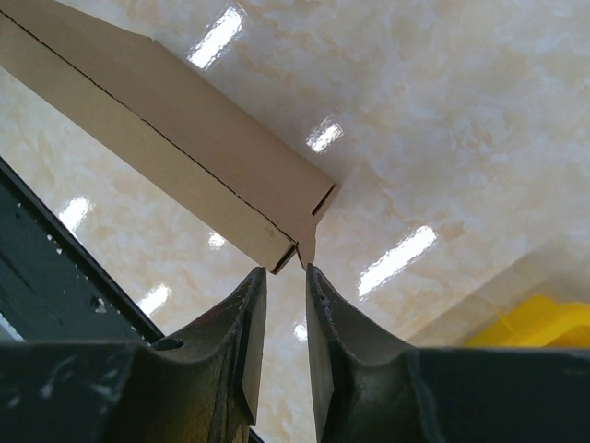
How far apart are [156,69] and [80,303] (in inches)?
10.45

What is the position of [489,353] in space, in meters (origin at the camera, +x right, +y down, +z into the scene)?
(0.018, 0.012, 0.034)

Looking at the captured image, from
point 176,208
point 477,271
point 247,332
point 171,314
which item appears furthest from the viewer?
point 171,314

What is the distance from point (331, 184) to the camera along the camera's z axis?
294 mm

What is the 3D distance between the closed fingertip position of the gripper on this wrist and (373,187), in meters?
0.171

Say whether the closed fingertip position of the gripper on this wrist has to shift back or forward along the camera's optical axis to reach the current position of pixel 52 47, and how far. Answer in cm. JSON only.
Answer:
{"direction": "forward", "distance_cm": 2.6}

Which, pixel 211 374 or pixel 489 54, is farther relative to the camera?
pixel 489 54

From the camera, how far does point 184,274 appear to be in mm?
348

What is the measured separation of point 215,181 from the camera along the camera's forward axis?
0.174 meters

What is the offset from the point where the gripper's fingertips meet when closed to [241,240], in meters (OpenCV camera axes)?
(-0.023, -0.012, 0.037)

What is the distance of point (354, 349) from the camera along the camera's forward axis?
0.071 m

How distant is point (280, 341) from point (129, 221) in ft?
0.606

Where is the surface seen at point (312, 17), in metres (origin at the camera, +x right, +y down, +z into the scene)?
(0.013, -0.161, 0.278)

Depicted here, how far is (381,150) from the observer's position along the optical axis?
290 millimetres

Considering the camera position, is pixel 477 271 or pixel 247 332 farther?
pixel 477 271

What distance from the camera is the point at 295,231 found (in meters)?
0.181

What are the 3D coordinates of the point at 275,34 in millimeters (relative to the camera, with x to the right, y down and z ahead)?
(-16, -151, 286)

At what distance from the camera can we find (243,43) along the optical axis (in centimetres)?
29.2

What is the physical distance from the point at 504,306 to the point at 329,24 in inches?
10.58

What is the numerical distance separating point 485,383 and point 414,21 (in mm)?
295

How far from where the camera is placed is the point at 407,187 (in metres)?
0.293

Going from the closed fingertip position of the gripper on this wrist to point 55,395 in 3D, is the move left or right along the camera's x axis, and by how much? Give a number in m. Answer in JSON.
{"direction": "left", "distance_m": 0.017}

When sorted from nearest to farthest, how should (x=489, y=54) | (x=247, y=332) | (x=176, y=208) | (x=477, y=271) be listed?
(x=247, y=332) → (x=489, y=54) → (x=477, y=271) → (x=176, y=208)

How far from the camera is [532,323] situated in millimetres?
247

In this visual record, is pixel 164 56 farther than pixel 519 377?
Yes

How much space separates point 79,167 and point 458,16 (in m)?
0.350

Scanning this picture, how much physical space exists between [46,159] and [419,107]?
1.139 ft
